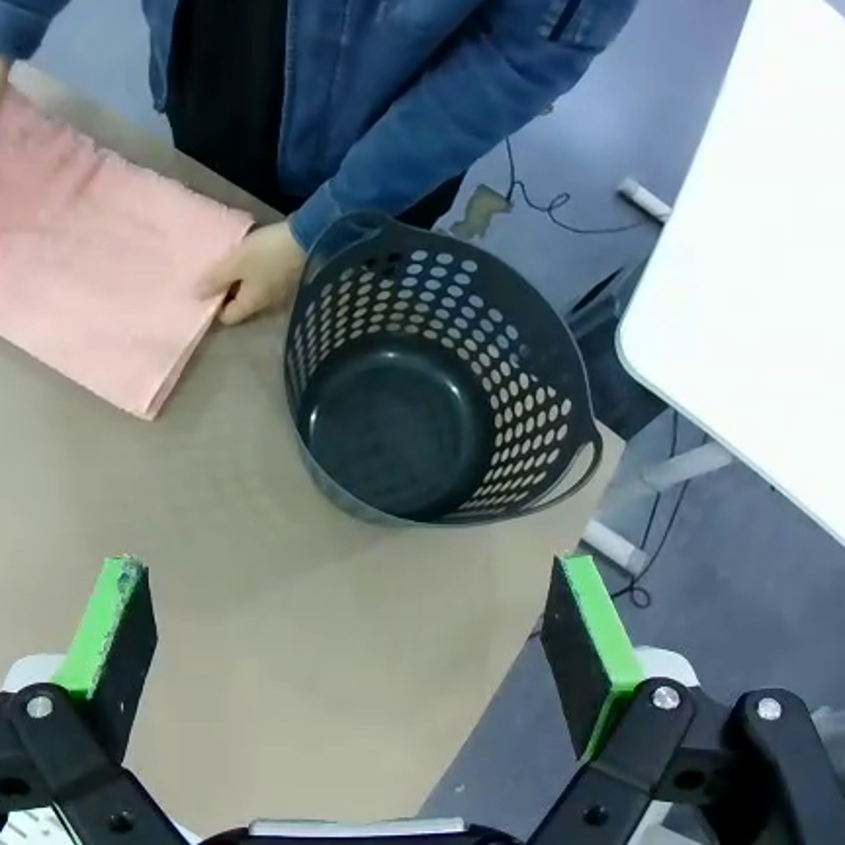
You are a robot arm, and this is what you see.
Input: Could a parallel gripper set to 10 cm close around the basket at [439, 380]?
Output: No.
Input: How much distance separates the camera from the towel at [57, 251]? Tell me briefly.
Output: Somewhere near 73.3 cm.
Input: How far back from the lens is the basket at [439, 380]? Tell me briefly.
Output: The basket at [439, 380] sits about 74.7 cm away.
